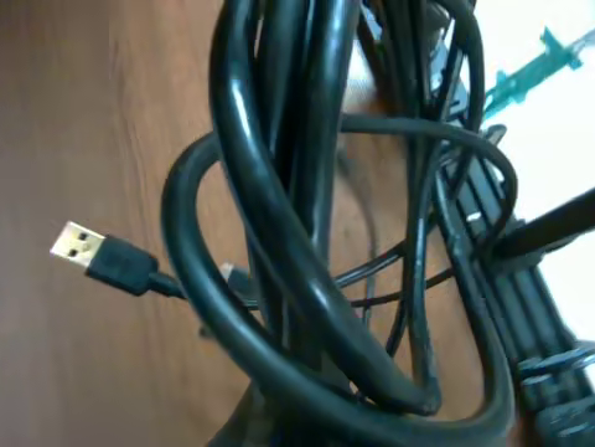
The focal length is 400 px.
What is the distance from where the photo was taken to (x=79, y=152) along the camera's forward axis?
0.538 metres

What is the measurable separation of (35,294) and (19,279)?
0.032 meters

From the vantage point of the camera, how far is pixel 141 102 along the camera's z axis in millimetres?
537

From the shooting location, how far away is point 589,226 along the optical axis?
242mm

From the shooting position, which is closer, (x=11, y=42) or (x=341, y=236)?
(x=341, y=236)

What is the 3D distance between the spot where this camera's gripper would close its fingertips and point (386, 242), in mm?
360

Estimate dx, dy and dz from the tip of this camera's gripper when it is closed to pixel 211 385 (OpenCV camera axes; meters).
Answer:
(-0.096, 0.144, 0.349)

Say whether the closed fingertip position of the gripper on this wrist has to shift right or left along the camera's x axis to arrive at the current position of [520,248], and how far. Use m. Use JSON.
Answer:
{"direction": "right", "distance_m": 0.195}

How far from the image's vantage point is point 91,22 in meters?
0.581

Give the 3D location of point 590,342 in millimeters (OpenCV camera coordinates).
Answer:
(280, 113, 373)

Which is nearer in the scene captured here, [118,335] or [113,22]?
[118,335]

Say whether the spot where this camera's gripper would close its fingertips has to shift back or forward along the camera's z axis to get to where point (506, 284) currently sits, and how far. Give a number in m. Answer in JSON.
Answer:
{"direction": "forward", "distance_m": 0.300}

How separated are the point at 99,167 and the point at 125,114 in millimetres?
77

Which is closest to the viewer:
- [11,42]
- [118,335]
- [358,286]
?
[358,286]

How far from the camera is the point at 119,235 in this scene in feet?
1.647

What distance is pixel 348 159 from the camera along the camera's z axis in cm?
46.8

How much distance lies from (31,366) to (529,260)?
1.881 feet

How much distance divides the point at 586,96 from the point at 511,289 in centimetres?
127.1

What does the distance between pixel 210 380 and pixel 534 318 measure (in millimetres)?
343

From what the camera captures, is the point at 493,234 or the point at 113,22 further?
the point at 113,22

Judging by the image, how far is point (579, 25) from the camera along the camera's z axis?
135.0cm

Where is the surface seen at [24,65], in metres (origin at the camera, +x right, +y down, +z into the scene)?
(-0.395, -0.229, 0.587)

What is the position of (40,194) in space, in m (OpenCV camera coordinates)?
(-0.339, -0.038, 0.536)

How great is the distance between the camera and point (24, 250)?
523 mm

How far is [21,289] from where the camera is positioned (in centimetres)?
51.2

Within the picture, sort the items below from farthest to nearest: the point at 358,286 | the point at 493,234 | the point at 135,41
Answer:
the point at 135,41 > the point at 358,286 > the point at 493,234

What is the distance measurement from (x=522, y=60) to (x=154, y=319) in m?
1.472
